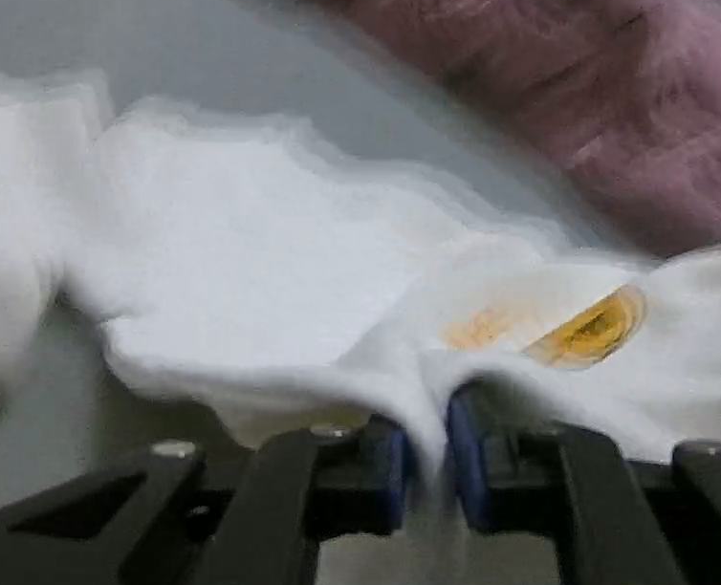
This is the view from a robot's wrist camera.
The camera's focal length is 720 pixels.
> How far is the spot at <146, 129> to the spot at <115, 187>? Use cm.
Taking depth into account, the spot at <146, 129> and the spot at <115, 187> are 5.5 centimeters apart.
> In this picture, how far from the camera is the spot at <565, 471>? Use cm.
The depth of the spot at <565, 471> is 8.9 centimeters.
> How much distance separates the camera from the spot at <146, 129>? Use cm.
The scene depth at the spot at <146, 129> is 33.7 centimeters.
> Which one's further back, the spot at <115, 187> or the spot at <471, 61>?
Between the spot at <471, 61> and the spot at <115, 187>, the one that lies farther from the camera is the spot at <471, 61>.
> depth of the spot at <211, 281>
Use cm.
The scene depth at the spot at <211, 281> is 28.4 centimeters.
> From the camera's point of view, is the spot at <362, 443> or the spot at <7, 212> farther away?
Between the spot at <7, 212> and the spot at <362, 443>, the greater distance from the camera belongs to the spot at <7, 212>.
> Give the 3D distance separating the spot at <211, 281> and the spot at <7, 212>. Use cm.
A straight line from the spot at <211, 281> to the spot at <7, 212> would be 8.8 centimeters long.
